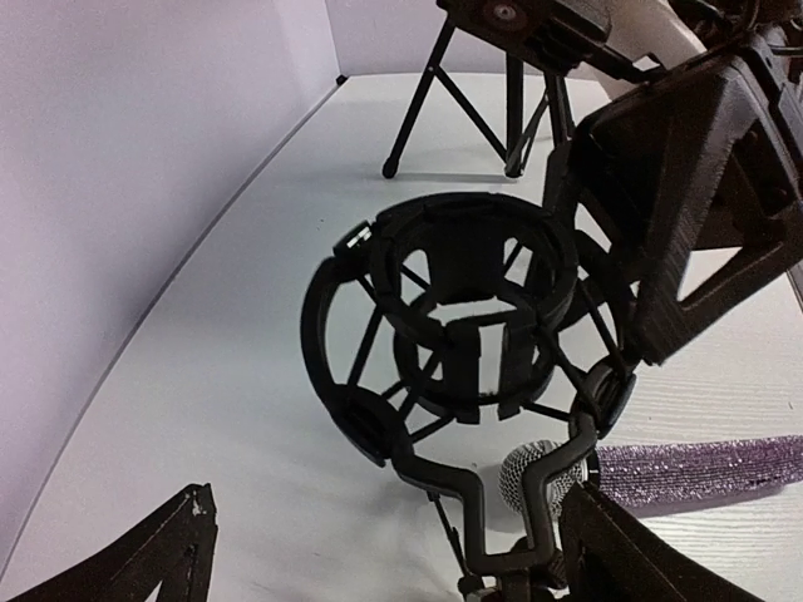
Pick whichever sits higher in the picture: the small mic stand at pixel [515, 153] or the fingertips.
In the picture, the small mic stand at pixel [515, 153] appears higher than the fingertips.

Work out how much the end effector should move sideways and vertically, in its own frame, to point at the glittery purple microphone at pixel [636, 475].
Shift 16.3 cm right and 12.1 cm down.

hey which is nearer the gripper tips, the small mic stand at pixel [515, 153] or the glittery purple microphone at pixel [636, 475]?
Pretty sure it's the glittery purple microphone.

